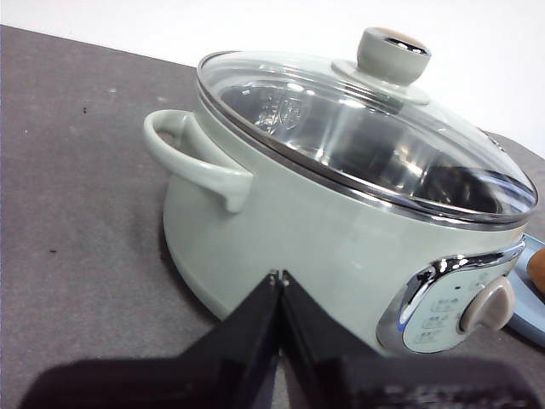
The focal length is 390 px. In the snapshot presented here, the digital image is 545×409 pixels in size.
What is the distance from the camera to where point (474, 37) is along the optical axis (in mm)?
860

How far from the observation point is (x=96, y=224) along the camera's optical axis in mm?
307

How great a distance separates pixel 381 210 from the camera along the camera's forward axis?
18.1cm

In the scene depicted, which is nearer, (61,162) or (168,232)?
(168,232)

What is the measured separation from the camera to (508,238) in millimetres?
218

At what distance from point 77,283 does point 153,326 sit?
0.197 feet

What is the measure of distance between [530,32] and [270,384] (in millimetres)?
1064

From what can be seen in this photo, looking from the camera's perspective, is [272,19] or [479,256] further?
[272,19]

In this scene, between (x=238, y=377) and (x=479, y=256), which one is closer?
(x=238, y=377)

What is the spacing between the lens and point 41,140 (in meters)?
0.38

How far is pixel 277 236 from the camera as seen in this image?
0.20 metres

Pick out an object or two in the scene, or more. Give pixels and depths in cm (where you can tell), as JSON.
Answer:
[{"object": "lid", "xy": [367, 128]}, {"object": "steamer", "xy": [324, 248], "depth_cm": 19.4}, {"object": "plate", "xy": [531, 289], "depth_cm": 43.0}]

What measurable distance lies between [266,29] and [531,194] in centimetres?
60.9

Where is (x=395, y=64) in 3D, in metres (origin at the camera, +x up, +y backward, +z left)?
(0.085, -0.235, -0.071)

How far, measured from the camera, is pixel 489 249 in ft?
0.69

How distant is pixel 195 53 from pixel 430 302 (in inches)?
25.89

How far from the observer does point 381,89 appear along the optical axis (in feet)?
0.80

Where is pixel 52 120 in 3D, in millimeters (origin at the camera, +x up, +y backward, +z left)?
(90, -413, 241)
